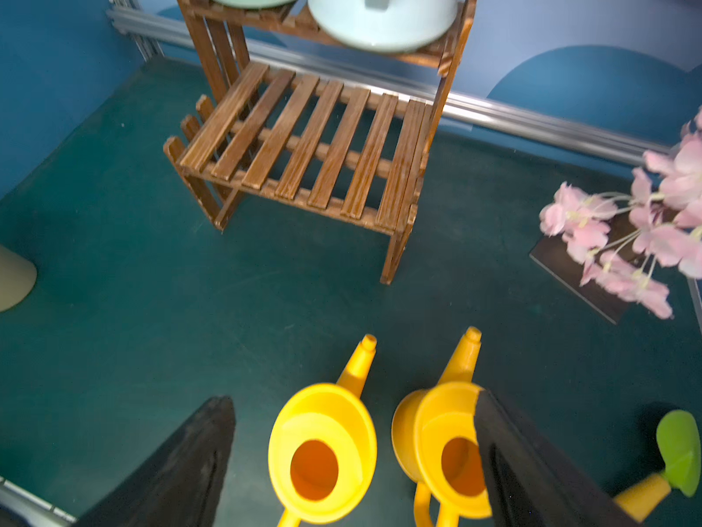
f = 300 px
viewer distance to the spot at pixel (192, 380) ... 39.3 cm
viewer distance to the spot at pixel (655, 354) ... 45.4 cm
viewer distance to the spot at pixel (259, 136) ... 39.3 cm
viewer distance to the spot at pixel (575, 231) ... 23.7 cm
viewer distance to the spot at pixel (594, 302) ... 48.3 cm
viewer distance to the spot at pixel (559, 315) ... 47.1 cm
